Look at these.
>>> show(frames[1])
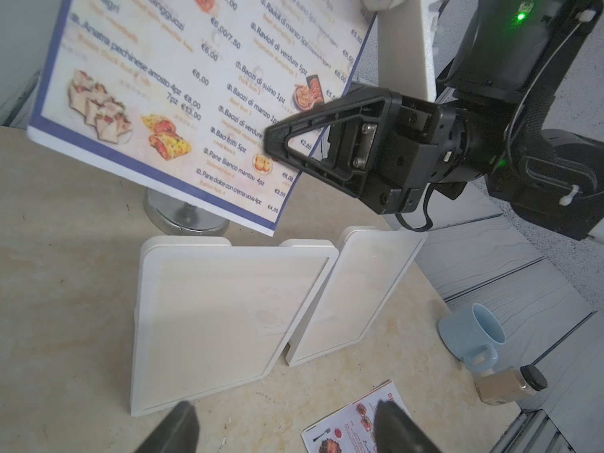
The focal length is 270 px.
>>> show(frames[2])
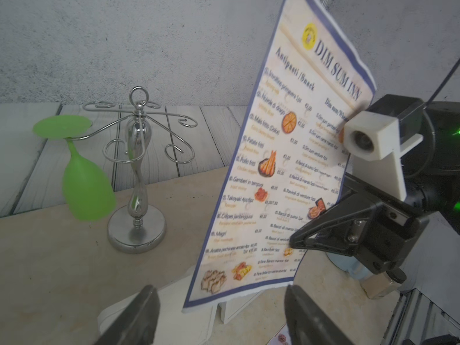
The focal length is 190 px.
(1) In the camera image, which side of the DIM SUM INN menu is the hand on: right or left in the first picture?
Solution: right
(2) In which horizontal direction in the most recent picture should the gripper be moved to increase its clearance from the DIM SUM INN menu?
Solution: left
